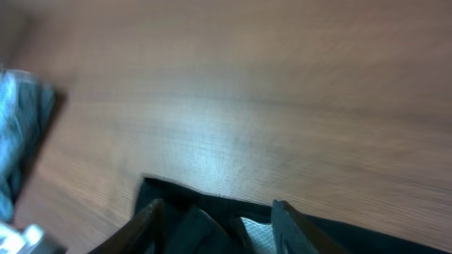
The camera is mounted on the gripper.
<question>which direction should the robot hand go, and how much, to face the black fabric at pixel (x=361, y=240) straight on</question>
<answer>right: 9.1 centimeters, then down: 5.9 centimeters</answer>
<question>distance camera the black fabric at pixel (x=361, y=240)</question>
<answer>about 14.9 centimeters</answer>
